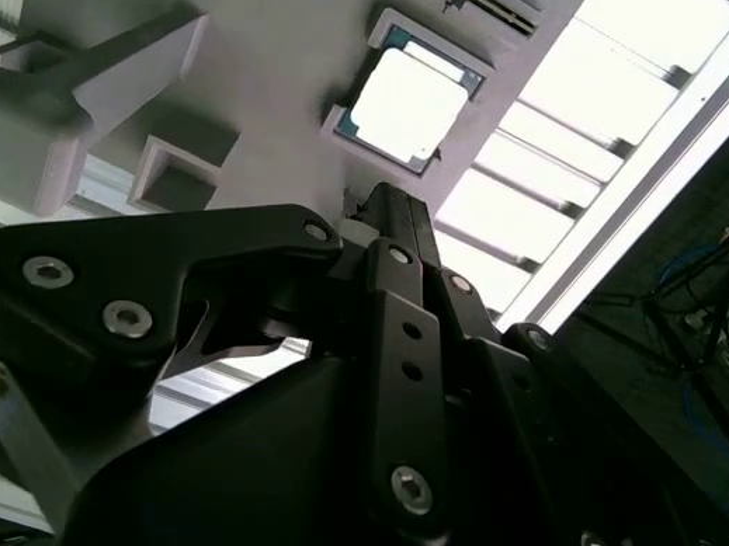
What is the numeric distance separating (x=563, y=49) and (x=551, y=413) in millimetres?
215

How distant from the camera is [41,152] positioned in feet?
0.434

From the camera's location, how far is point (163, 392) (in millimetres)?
386

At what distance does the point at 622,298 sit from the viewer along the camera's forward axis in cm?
131.7

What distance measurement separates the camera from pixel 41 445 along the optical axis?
0.068 metres

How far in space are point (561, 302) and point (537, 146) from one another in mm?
102

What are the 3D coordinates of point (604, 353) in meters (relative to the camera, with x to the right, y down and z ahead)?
(0.615, 0.204, 1.437)

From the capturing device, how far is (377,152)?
0.870 feet

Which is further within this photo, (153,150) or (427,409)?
(153,150)

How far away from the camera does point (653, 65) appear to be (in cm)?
25.7

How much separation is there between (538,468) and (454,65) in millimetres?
203

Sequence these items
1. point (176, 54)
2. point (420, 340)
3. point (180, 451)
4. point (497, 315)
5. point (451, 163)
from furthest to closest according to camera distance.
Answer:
point (497, 315), point (451, 163), point (176, 54), point (420, 340), point (180, 451)

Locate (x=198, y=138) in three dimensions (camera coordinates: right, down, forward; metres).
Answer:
(-0.077, -0.063, 0.255)

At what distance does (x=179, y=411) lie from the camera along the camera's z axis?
0.395 meters

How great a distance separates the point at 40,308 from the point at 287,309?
4.8cm

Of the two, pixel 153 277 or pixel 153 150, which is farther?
pixel 153 150

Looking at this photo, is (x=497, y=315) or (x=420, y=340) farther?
(x=497, y=315)

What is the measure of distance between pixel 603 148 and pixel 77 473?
0.921 feet

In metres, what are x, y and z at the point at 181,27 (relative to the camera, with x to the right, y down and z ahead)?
(-0.075, -0.100, 0.221)

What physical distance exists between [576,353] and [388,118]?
131.9 cm

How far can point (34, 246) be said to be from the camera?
7.7 cm

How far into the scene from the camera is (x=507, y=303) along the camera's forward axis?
1.106 feet

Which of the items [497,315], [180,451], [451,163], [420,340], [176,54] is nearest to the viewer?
[180,451]
